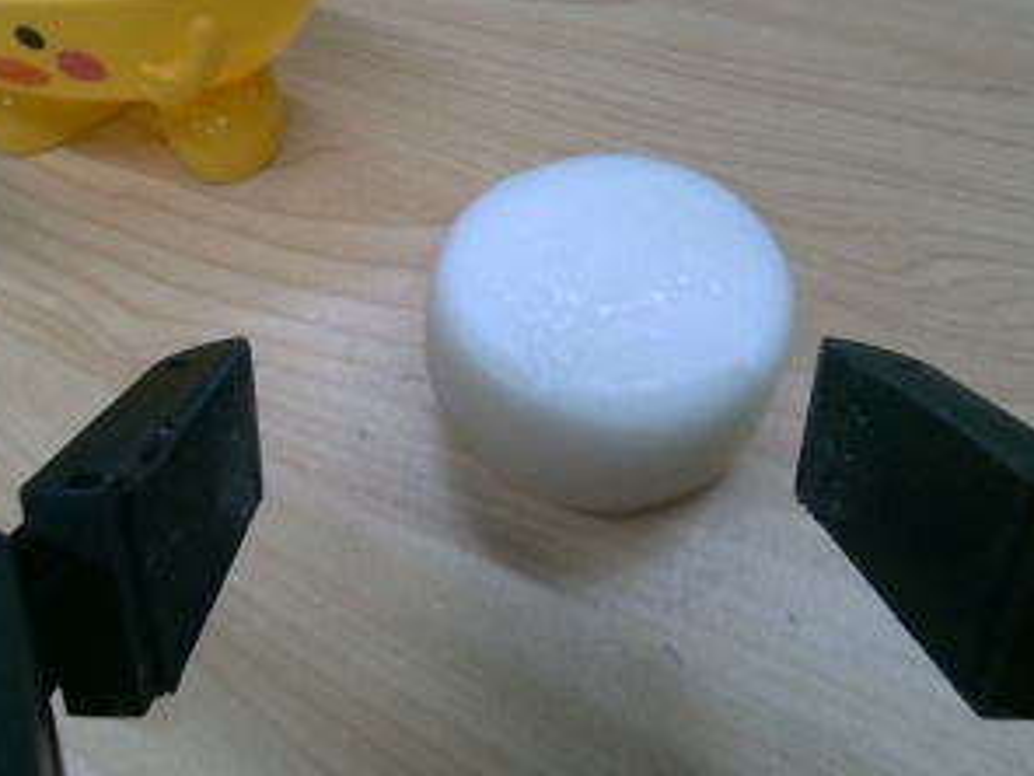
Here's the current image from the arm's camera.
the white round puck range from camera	13 cm.
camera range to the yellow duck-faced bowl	16 cm.
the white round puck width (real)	6 cm.
